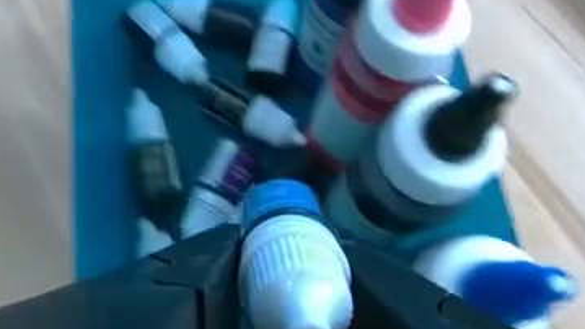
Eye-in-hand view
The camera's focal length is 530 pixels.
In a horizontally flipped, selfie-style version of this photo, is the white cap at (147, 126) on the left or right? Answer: right
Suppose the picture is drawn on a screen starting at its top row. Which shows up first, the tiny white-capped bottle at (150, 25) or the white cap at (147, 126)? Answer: the tiny white-capped bottle
